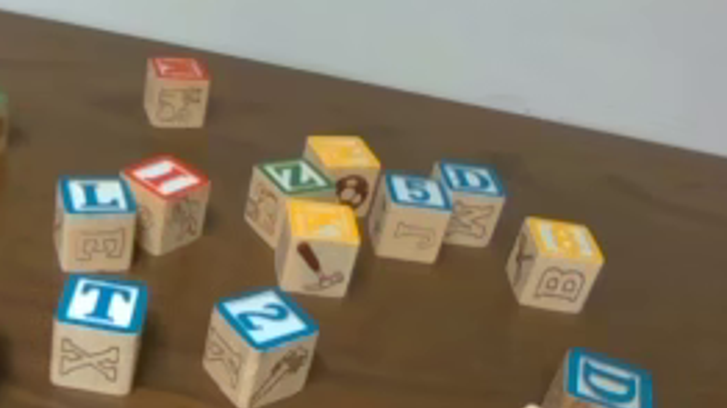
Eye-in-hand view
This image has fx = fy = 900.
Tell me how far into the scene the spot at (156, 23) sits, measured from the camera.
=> 59.4 centimetres.
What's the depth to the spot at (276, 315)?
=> 32.7 centimetres.
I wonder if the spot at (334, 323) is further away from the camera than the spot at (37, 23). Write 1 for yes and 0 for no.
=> 0
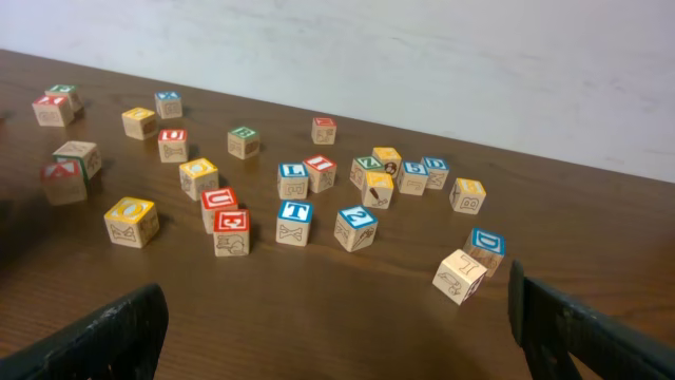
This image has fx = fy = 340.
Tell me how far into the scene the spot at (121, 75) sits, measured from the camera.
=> 62.2 centimetres.
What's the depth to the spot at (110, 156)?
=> 40.7 centimetres.
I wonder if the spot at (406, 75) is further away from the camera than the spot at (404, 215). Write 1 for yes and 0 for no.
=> 1
